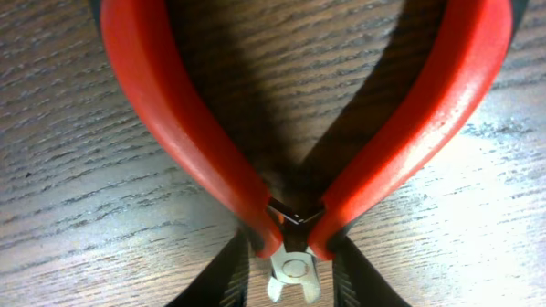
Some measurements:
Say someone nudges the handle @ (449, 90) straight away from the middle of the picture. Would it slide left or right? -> Right.
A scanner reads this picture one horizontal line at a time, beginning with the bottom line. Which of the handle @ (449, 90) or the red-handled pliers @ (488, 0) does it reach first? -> The handle.
